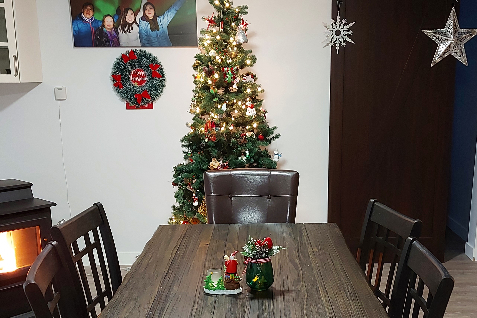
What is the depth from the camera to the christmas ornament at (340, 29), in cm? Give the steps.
Edges: (338, 11), (338, 53)
Real span across the view ≈ 30.4 cm
Span in pixels = 53 - 11 = 42 px
Focal length ≈ 600 px
Distance = focal length * real span / span in pixels = 600 * 30.4 / 42 = 434.3 cm
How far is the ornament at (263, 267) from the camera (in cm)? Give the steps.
Edges: (264, 237), (264, 290)
Real span across the view ≈ 18.5 cm
Span in pixels = 290 - 237 = 53 px
Distance = focal length * real span / span in pixels = 600 * 18.5 / 53 = 209.4 cm
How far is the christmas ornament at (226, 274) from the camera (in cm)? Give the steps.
Edges: (224, 254), (224, 295)
Real span across the view ≈ 14.3 cm
Span in pixels = 295 - 254 = 41 px
Distance = focal length * real span / span in pixels = 600 * 14.3 / 41 = 209.3 cm
